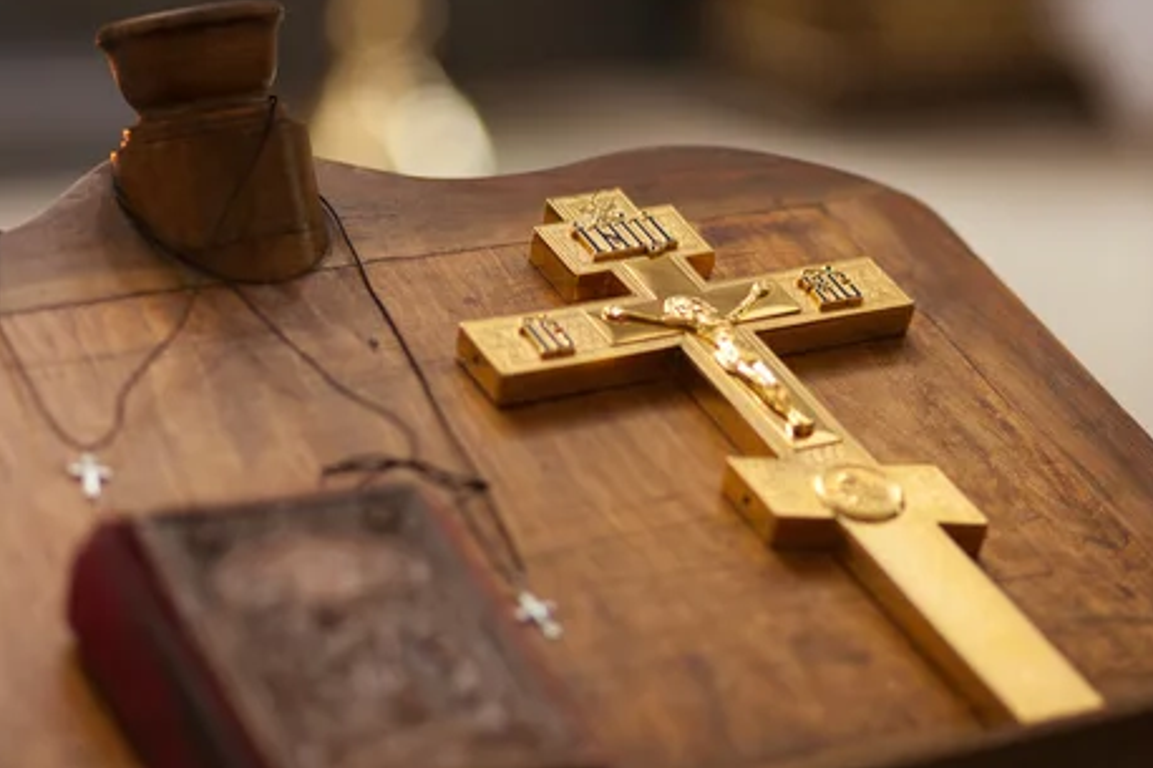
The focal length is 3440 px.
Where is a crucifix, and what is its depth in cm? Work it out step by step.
Position in the image: (776, 426)
Edge pixels: (545, 220), (1098, 703)
Apparent size = sqrt((1098 - 545)**2 + (703 - 220)**2) = 734 px
Physical size ~ 27.4 cm
Depth = focal length * physical size / apparent size = 3440 * 27.4 / 734 = 128.4 cm
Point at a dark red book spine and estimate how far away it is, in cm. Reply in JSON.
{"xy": [177, 711], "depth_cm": 105.5}
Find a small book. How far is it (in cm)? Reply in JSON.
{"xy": [326, 678], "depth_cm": 105.9}
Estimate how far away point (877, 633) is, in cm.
119.2
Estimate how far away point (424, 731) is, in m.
1.048
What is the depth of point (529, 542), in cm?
119.4
